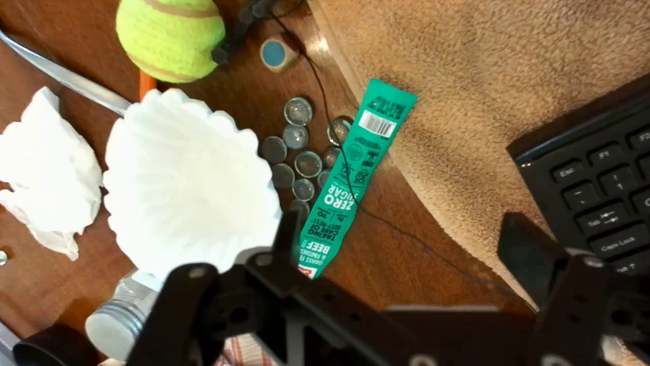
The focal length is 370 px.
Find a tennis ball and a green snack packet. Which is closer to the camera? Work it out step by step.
Tennis ball: pixel (170, 35), depth ≈ 21.8 cm
Green snack packet: pixel (355, 168), depth ≈ 25.0 cm
Compare the depths: 21.8 < 25.0
Closer to the camera: tennis ball
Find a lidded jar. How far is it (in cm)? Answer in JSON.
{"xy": [114, 325], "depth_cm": 24.8}
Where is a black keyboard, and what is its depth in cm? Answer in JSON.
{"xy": [604, 198], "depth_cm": 20.6}
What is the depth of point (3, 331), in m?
0.487
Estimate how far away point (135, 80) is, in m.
0.299
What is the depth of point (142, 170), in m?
0.280
